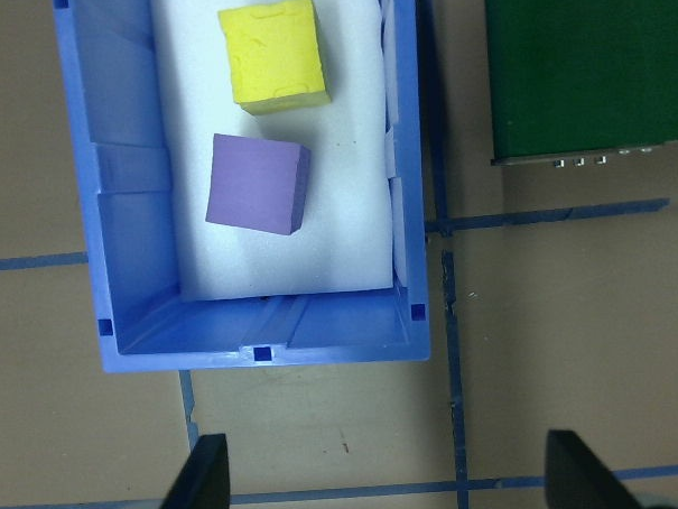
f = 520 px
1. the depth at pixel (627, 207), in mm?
424 millimetres
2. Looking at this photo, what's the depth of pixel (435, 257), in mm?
440 millimetres
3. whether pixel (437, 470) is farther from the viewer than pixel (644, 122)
yes
